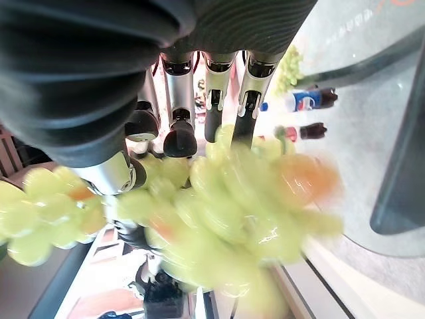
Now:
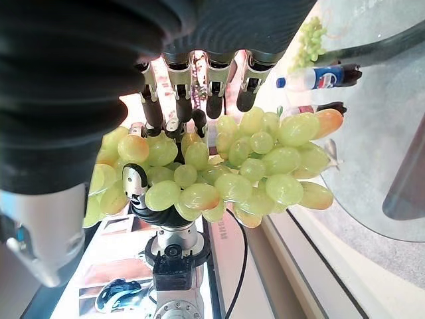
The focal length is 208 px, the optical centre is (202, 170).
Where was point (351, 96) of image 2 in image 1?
[330, 116]
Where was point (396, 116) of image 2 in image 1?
[374, 133]
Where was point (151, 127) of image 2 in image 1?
moved
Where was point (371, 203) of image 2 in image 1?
[360, 217]
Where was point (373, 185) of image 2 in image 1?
[360, 200]
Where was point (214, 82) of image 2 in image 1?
moved
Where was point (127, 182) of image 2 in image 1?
moved
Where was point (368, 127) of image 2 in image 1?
[349, 144]
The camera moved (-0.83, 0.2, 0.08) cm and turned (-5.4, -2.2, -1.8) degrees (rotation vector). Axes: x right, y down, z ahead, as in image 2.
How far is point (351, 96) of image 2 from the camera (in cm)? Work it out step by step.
Match in image 1: (330, 116)
Lens distortion: small
Without the rotation = (330, 116) rotated by (5.4, 2.2, 1.8) degrees = (347, 97)
Shift in x = 347 - 351 = -4 px, too small to triangulate
Estimated depth: about 65.2 cm
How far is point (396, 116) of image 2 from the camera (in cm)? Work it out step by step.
Match in image 1: (374, 133)
Lens distortion: small
Without the rotation = (374, 133) rotated by (5.4, 2.2, 1.8) degrees = (393, 117)
Shift in x = 393 - 396 = -3 px, too small to triangulate
Estimated depth: about 52.5 cm
